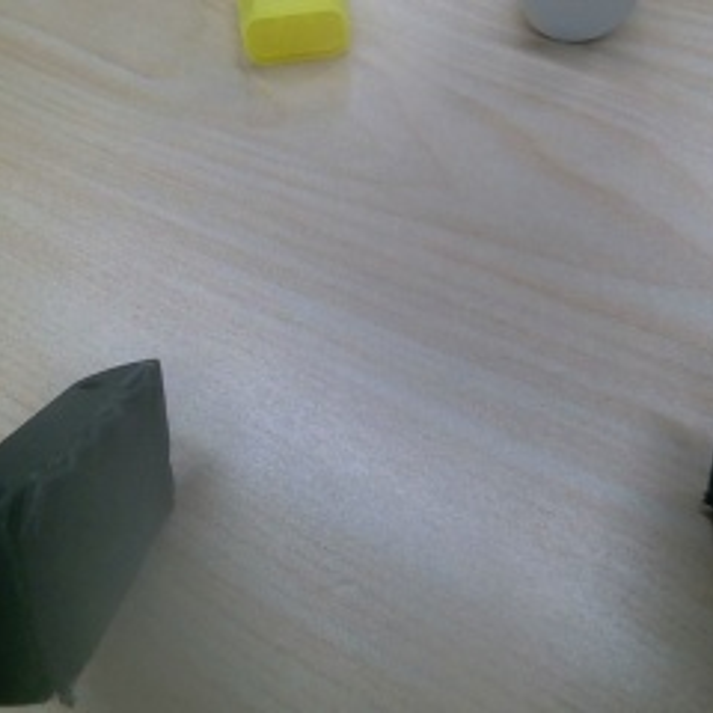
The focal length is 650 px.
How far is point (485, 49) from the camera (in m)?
0.15
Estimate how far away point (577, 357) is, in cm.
11.2
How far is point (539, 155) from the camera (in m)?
0.13
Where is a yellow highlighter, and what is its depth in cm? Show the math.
Pixel: (295, 31)
Endpoints: (242, 32), (349, 32)
Apparent size = 349 − 242 = 107 px
Physical size ≈ 2.3 cm
Distance from the camera = focal length × physical size / apparent size = 650 × 2.3 / 107 = 14.0 cm
